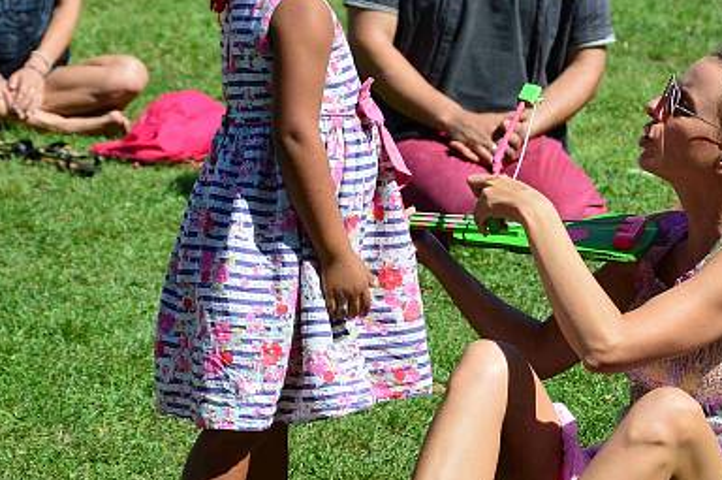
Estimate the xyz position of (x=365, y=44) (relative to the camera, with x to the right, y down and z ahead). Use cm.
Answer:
(1, -57, 1063)

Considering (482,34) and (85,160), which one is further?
(85,160)

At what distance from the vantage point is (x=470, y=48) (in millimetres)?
10871

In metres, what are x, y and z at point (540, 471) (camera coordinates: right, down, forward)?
(0.33, 0.43, 6.83)

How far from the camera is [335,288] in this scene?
20.6 ft

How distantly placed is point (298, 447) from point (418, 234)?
5.21 feet

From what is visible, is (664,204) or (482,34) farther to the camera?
(664,204)

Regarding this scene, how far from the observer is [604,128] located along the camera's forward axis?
14612 millimetres

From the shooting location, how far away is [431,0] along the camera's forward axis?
1076cm

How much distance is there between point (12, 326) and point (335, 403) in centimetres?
381

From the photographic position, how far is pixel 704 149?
6659mm

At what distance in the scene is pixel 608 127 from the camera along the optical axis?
48.2 ft

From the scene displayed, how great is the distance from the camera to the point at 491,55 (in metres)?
10.9

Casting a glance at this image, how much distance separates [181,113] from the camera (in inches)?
543

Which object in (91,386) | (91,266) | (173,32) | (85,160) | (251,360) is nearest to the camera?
(251,360)

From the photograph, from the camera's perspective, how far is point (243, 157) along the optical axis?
6.32 metres

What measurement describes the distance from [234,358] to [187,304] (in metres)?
0.18

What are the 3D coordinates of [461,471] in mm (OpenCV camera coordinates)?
(180, 414, 6555)

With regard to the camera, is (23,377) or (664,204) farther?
(664,204)

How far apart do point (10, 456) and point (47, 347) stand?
1.41 meters

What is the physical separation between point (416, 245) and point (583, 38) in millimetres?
4032

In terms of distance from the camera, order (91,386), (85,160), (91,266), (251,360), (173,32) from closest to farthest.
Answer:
(251,360) → (91,386) → (91,266) → (85,160) → (173,32)

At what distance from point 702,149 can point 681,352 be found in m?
0.40
